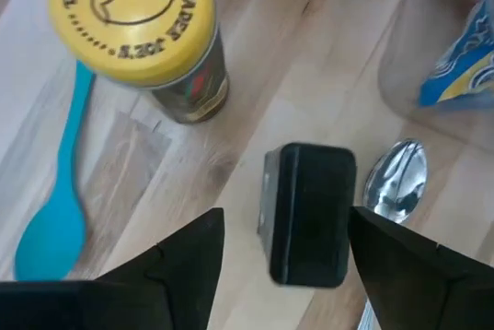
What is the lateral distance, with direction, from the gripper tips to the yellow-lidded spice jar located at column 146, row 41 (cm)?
Left by 4.4 centimeters.
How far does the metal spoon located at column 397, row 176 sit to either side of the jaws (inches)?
Right by 2.8 inches.
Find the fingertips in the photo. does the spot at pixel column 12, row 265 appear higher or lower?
Lower.
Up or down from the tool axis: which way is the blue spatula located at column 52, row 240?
Down.
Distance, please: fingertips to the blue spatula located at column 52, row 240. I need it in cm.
15.8 centimeters.
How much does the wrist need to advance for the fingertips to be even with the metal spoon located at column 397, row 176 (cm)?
7.3 centimeters.
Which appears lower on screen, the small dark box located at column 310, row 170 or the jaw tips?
The jaw tips.
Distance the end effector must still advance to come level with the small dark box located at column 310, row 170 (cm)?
1.2 centimeters.
